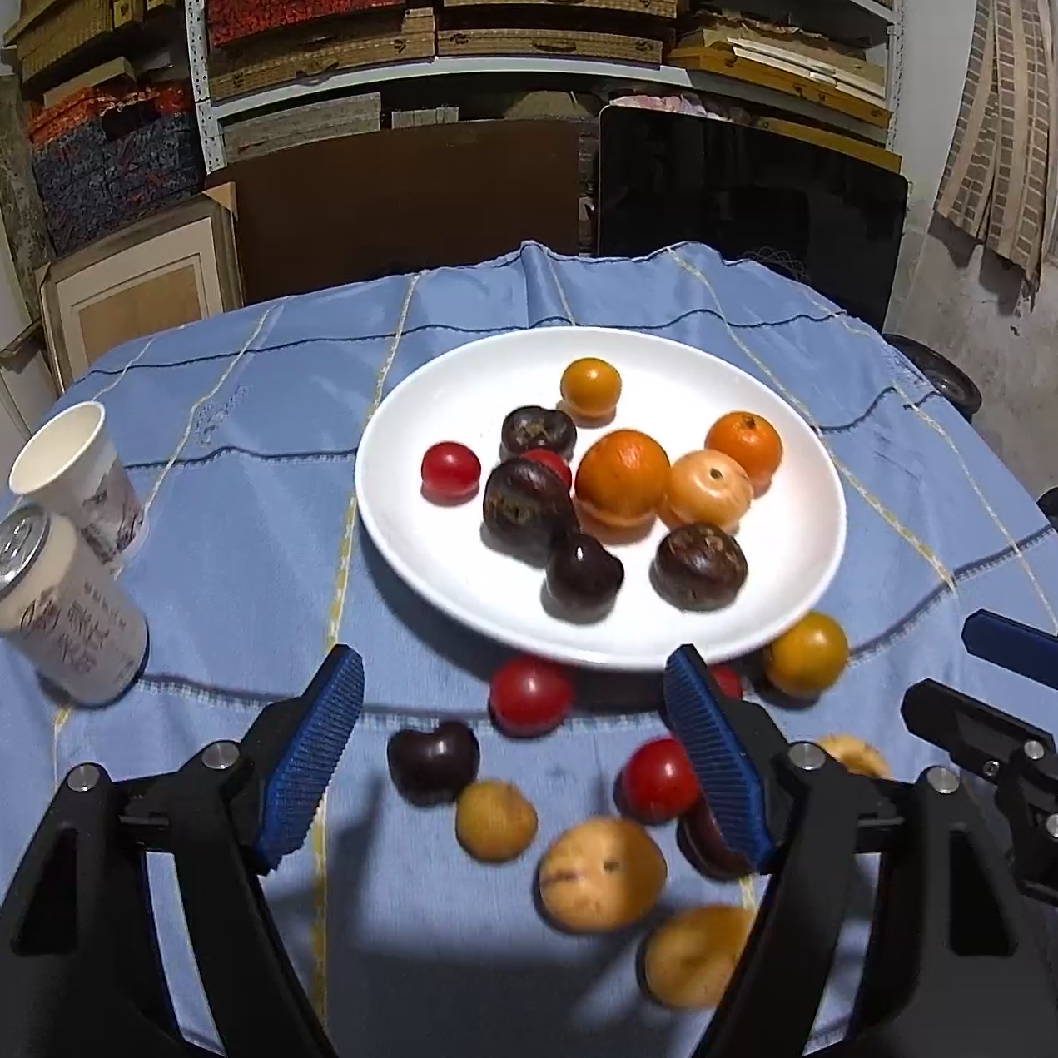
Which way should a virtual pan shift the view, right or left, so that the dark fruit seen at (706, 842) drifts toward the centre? right
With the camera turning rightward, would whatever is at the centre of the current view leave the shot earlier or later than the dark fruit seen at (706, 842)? earlier
